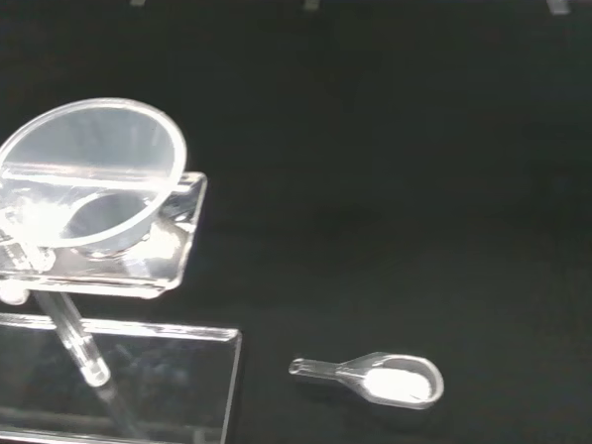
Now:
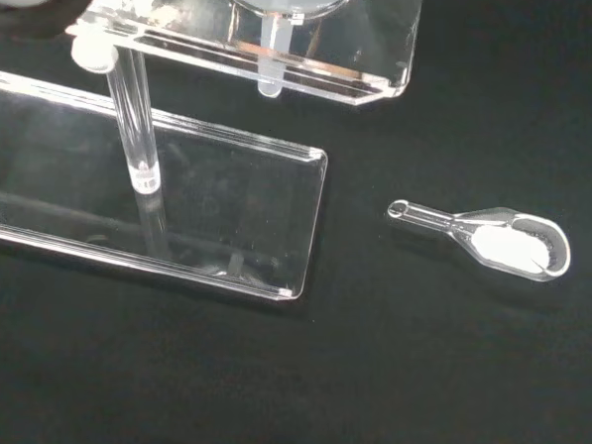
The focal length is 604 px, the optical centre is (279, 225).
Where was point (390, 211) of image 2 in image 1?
[290, 369]
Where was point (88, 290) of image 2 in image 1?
out of view
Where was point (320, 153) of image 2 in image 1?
[235, 332]
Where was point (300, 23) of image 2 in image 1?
[124, 257]
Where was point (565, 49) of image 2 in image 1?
[427, 221]
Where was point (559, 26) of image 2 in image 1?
[421, 205]
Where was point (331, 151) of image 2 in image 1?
[245, 328]
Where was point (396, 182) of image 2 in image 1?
[297, 345]
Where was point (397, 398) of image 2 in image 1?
out of view
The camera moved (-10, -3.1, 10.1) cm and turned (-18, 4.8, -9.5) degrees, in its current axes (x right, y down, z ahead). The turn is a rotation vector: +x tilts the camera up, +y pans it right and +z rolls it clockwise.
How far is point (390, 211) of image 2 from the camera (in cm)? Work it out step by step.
In image 1: (290, 369)
Lens distortion: small
Corrected for the turn = (290, 369) rotated by (18, -4.8, 9.5) degrees = (232, 173)
Parallax in x = 232 − 390 = -158 px
Pixels from centre = 232 − 279 = -47 px
Depth = (focal length × move right − pixels from centre × move ahead) / parallax = (604 × (-10) − (-47) × 10.1) / (-158) = (-6040 − (-474.7)) / (-158) = -5565.3 / (-158) = 35.2 cm
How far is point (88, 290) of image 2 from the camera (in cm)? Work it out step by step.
In image 1: out of view, so can't triangulate
Depth ≈ 32.0 cm
